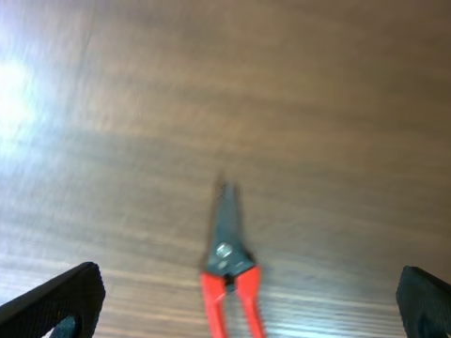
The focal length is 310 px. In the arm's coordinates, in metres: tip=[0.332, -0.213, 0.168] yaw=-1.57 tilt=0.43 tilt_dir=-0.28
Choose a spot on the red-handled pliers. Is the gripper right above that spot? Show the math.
Red-handled pliers: pixel (232, 272)
Where the gripper would land: (225, 204)
Gap right in the image ~ 0.006 m
Gap up in the image ~ -0.059 m
Image right, in the arm's axes = (cos(yaw), sin(yaw)) = (cos(-1.57), sin(-1.57)) = (0.001, -1.000)
Image up, in the arm's axes = (-sin(yaw), cos(yaw)) = (1.000, 0.001)
Move = gap right * image right + gap up * image up = 0.006 * (0.001, -1.000) + (-0.059) * (1.000, 0.001) = (-0.059, -0.006) m
Goal = tip + move = (0.332, -0.213) + (-0.059, -0.006) = (0.273, -0.219) m
Length of the move = sqrt((-0.059)**2 + (-0.006)**2) = 0.059 m
Lined up (within 0.02 m)? 0.059 >= 0.02, so no
